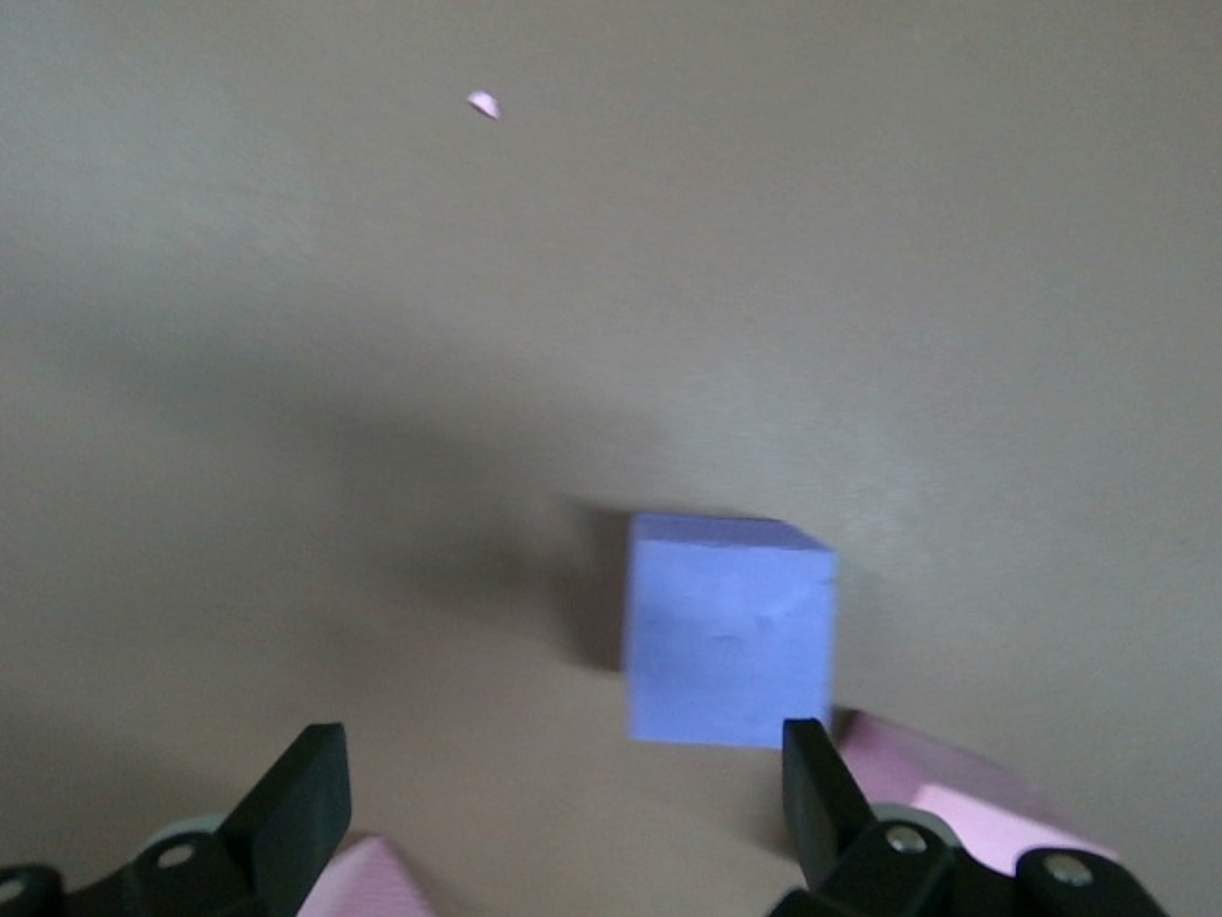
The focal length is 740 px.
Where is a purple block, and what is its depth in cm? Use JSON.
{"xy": [732, 597], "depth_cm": 21.5}
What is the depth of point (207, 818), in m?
0.276
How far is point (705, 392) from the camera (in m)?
0.272
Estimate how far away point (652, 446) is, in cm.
27.3
